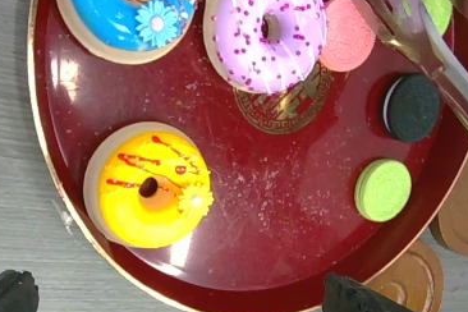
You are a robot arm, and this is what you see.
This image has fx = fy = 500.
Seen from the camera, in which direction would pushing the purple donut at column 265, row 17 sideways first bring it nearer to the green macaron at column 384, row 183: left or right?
right

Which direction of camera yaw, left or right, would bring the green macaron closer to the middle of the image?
right

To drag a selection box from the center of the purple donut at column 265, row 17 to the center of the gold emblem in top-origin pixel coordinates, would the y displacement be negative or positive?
positive

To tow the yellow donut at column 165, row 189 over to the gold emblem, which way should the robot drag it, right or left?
right

